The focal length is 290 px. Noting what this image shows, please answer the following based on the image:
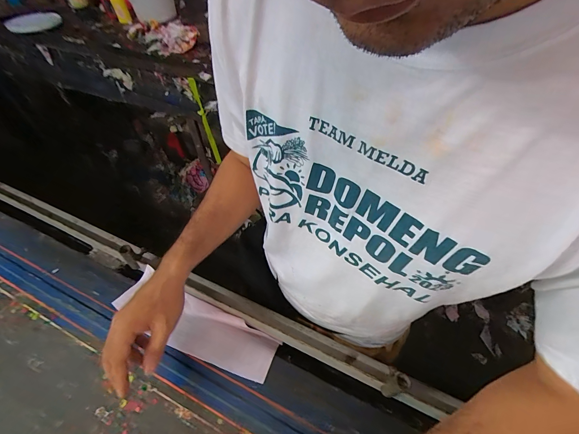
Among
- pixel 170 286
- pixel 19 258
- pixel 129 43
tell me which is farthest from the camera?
pixel 129 43

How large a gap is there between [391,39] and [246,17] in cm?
19.7

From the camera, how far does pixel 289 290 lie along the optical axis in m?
0.496

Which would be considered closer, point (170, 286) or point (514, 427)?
point (514, 427)

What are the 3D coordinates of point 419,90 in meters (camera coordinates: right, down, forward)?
(0.081, -0.080, 0.179)

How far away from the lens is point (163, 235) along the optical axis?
1.859 metres

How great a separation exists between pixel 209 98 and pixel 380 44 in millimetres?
1092

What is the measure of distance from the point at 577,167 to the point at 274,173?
230mm

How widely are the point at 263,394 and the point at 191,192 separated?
1559mm

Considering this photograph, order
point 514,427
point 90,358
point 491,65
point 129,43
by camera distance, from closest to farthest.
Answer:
point 491,65, point 514,427, point 90,358, point 129,43

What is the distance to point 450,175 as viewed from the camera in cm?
19.9

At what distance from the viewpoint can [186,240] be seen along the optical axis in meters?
0.426

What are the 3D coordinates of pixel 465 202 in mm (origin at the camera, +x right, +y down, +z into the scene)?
(125, -10, 203)

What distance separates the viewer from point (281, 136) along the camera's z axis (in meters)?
0.277

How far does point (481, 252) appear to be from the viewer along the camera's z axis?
8.66 inches

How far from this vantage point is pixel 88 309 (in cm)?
50.4

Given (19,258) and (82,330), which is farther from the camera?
(19,258)

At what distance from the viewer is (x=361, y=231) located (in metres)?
0.289

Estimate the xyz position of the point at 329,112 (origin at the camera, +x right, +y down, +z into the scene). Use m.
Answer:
(0.032, -0.085, 0.231)

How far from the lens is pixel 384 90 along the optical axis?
193mm

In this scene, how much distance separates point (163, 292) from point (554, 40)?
1.410ft

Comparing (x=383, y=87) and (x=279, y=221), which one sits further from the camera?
(x=279, y=221)

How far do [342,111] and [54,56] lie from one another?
165.3 centimetres
